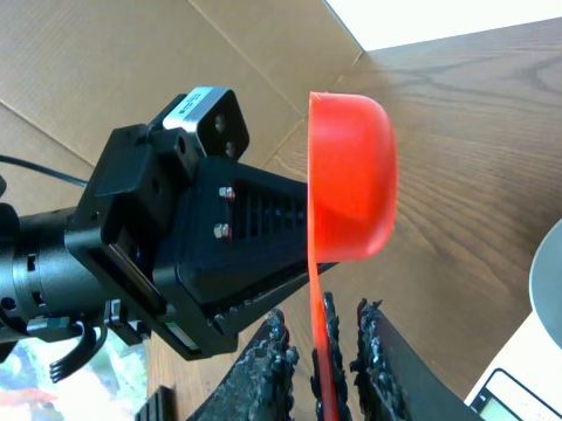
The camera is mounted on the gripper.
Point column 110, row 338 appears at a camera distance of 93 cm.
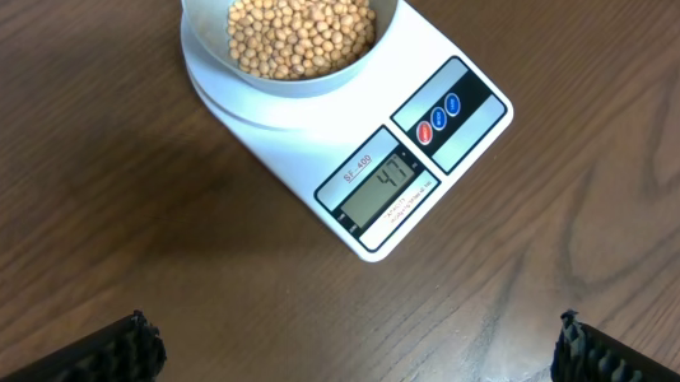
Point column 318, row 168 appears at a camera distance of 27 cm.
